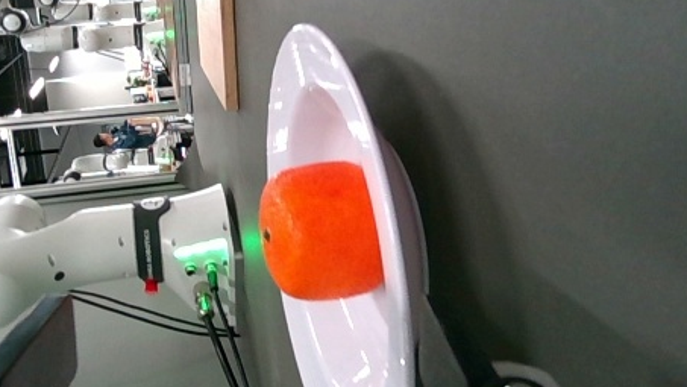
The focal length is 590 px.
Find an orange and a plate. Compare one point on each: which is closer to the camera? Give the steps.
Orange: at (319, 232), depth ≈ 25.9 cm
Plate: at (352, 343), depth ≈ 31.0 cm
Compare the depths: 25.9 < 31.0
Answer: orange
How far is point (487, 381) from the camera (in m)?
0.11
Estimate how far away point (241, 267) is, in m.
0.83
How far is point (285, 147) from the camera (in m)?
0.37
